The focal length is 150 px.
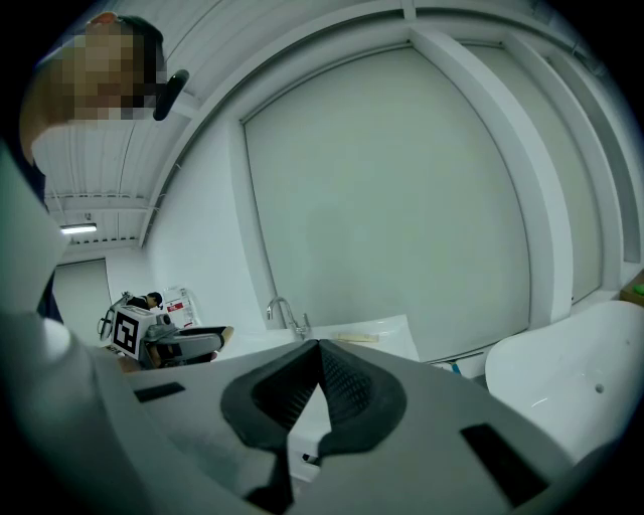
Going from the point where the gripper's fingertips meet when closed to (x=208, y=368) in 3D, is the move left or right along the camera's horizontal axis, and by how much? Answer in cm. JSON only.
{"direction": "left", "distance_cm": 4.8}

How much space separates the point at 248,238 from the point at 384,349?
2.956 ft

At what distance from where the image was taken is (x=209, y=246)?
964 mm

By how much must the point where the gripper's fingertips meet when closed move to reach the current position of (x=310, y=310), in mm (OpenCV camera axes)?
(-66, 256, 776)

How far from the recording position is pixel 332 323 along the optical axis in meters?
0.84

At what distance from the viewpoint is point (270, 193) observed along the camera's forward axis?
3.009 feet

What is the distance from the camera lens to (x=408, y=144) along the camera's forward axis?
602 millimetres

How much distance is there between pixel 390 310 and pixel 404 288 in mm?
132

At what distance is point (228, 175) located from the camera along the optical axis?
836 mm

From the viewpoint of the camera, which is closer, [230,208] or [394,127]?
[394,127]

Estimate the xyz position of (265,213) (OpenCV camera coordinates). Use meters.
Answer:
(-0.379, -0.297, 0.944)

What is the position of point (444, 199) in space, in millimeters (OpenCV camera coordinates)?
(571, -279, 577)

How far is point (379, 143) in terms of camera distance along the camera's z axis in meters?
0.65

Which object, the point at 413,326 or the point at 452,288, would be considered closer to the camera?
the point at 452,288

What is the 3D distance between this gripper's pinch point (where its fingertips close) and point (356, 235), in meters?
0.69

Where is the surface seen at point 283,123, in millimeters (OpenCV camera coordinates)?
(-277, -955, 842)

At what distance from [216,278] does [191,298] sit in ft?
2.09

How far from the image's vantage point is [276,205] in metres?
0.91

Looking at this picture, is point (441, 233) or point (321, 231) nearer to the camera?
point (441, 233)

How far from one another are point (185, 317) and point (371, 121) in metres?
2.10

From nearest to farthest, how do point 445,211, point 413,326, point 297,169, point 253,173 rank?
point 445,211
point 413,326
point 297,169
point 253,173

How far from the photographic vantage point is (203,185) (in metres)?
0.97

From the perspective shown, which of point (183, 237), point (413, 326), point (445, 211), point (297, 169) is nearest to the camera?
point (445, 211)

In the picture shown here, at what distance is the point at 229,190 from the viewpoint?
83.8 centimetres

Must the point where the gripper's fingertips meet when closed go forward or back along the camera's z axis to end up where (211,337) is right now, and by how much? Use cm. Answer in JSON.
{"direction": "forward", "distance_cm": 7.8}

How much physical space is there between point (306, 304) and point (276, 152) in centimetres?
101.4

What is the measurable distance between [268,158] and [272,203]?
34.4 centimetres
